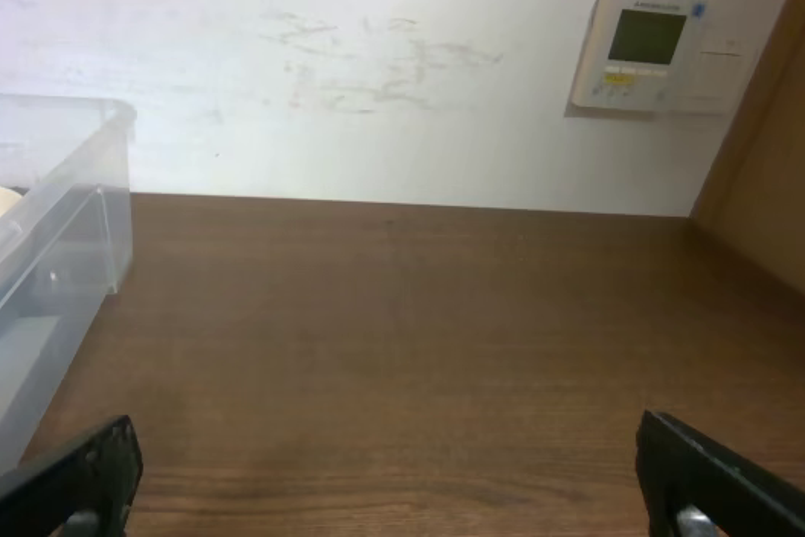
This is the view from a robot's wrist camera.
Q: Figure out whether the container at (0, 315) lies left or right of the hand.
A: left
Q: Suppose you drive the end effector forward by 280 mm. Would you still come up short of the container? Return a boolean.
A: false
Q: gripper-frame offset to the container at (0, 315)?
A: left by 178 mm / down by 48 mm / forward by 126 mm
